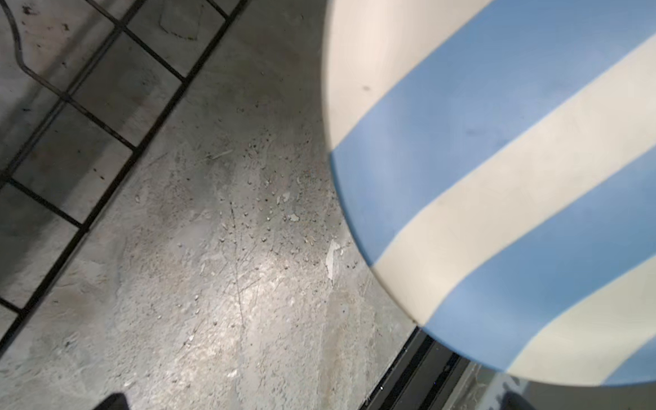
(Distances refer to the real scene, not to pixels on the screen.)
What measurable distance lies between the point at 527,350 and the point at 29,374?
0.201 meters

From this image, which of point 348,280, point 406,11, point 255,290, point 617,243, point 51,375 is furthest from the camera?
point 348,280

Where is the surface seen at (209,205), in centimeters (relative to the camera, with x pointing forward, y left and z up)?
(19.5, 6.2, 0.0)

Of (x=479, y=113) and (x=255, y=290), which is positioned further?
(x=255, y=290)

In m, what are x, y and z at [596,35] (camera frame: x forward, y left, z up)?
(0.104, -0.072, 0.043)

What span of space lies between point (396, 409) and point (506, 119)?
215mm

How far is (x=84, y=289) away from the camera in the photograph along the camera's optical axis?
17.0 cm

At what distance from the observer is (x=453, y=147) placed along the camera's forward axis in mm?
113

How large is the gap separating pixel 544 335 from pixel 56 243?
19.8 centimetres

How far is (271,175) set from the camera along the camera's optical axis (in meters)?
0.211

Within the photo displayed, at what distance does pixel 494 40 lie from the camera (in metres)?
0.103

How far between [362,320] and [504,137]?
0.164m

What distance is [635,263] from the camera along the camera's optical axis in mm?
129

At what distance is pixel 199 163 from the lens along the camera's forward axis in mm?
191

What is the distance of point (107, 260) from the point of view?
174 millimetres

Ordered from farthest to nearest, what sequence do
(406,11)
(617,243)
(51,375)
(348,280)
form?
(348,280) > (51,375) > (617,243) > (406,11)

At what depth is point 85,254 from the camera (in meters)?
0.169

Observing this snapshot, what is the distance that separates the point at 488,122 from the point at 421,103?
0.021 m

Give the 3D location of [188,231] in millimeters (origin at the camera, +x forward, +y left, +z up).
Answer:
(191, 71, -13)

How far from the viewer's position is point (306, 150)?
0.726 ft

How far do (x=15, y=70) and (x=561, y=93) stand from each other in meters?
0.201

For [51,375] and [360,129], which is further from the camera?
[51,375]

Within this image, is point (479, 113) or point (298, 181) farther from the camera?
point (298, 181)
